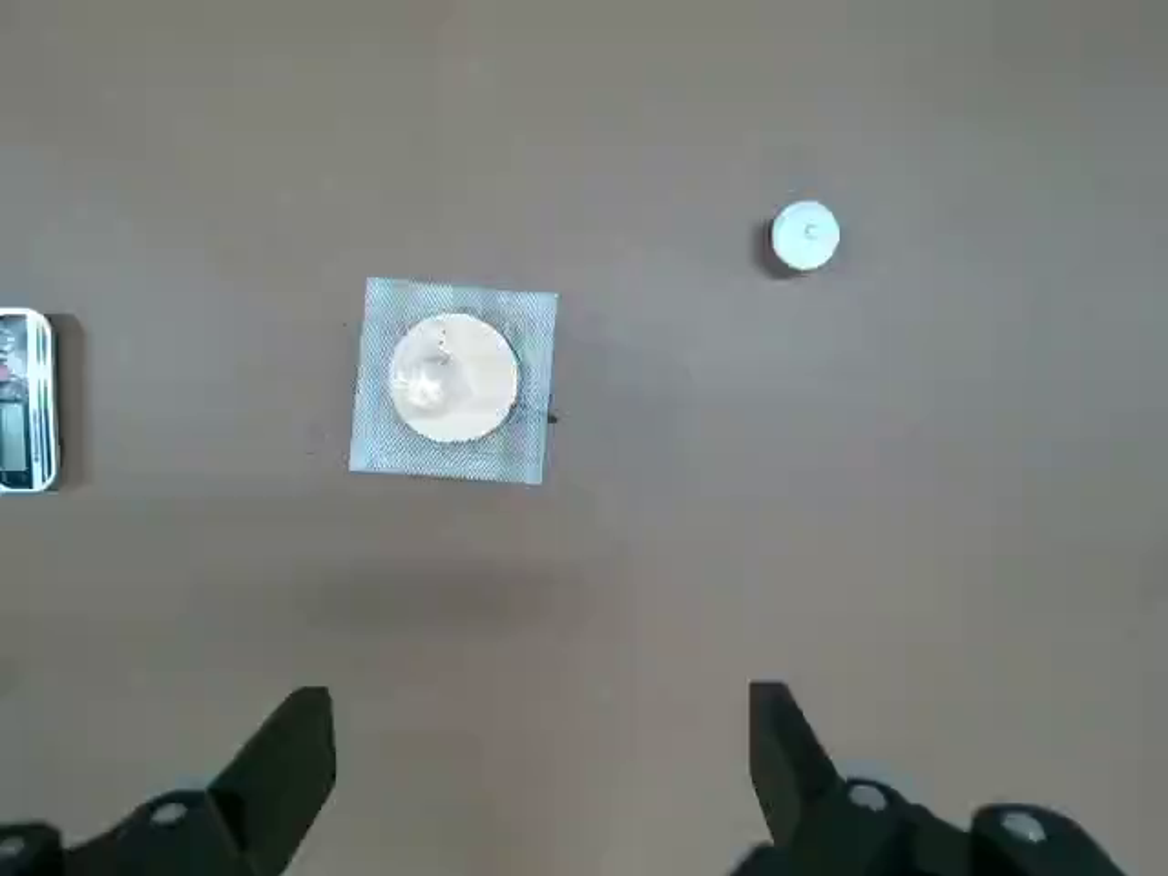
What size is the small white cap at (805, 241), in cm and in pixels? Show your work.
Physical span ≈ 5.4 cm
Edges: (805, 201), (805, 271)
Apparent span = 271 − 201 = 70 px
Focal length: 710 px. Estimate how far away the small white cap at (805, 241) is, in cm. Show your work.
Distance from the camera = focal length × physical span ÷ apparent span = 710 × 5.4 ÷ 70 = 54.8 cm
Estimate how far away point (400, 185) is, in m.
0.581
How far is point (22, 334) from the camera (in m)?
0.564
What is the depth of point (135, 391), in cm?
58.9
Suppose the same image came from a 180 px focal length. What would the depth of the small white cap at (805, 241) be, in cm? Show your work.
Distance from the camera = focal length × physical span ÷ apparent span = 180 × 5.4 ÷ 70 = 13.9 cm
